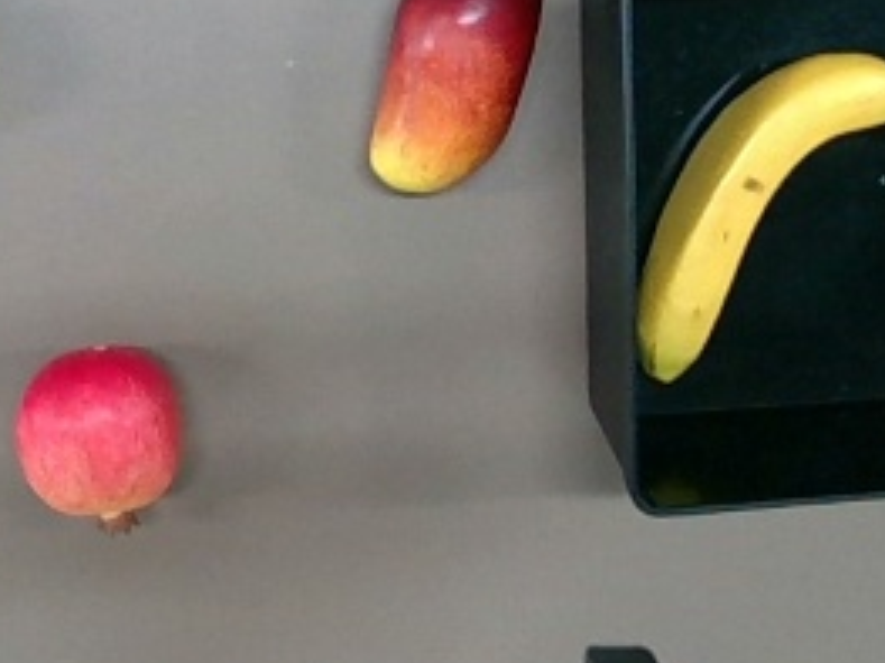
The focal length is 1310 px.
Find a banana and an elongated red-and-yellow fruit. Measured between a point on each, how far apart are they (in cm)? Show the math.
Banana: at (822, 99), depth ≈ 59.3 cm
Elongated red-and-yellow fruit: at (469, 8), depth ≈ 56.8 cm
Gap in the image plane ≈ 16.9 cm
Depth gap = 59.3 − 56.8 = 2.5 cm
Straight-line distance = √(gap in the image plane² + depth gap²) = √(16.9² + 2.5²) = 17.1 cm
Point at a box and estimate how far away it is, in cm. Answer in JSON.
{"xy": [873, 361], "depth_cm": 65.5}
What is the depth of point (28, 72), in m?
0.613
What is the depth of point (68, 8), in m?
0.609
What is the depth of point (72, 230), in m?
0.626
